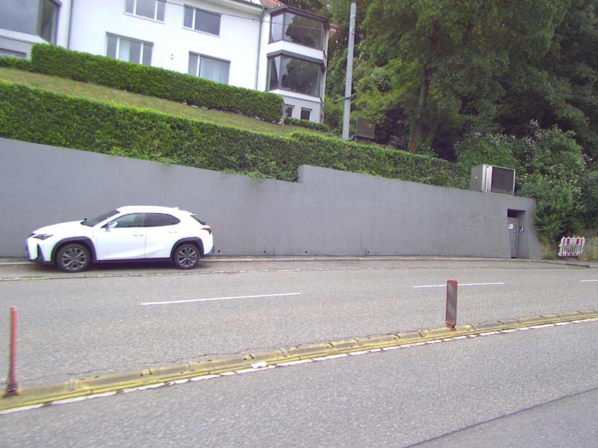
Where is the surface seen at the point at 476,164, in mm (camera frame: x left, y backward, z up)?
(-8607, -19385, 2770)

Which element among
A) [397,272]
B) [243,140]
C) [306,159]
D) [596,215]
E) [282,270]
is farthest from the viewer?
[596,215]

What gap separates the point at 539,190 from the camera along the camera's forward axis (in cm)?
1902

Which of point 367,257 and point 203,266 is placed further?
point 367,257

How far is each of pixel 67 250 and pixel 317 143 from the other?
9.91m

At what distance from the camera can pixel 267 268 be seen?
1106 centimetres

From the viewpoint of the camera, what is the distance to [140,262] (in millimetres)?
10776

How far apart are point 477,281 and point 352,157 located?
793 centimetres

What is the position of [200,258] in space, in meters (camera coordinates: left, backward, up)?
(2.98, -12.01, -1.00)

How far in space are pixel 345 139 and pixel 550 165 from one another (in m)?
11.6

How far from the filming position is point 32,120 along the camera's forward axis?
11312 mm

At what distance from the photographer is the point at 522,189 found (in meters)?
19.5

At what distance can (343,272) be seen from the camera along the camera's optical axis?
10.9 metres

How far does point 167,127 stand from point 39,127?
11.8 feet

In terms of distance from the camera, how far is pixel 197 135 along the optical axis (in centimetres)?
1372

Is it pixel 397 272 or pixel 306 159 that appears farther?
pixel 306 159

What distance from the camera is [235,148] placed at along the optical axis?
47.0ft

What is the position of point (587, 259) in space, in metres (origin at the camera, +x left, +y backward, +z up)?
(-12.36, -17.13, -1.48)

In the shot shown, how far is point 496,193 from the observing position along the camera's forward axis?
61.3 feet

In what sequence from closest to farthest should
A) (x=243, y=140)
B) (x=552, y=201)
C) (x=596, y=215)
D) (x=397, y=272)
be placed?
1. (x=397, y=272)
2. (x=243, y=140)
3. (x=552, y=201)
4. (x=596, y=215)

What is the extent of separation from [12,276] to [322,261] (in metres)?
8.08

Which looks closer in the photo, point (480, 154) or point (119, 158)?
point (119, 158)

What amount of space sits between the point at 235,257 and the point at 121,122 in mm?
5477
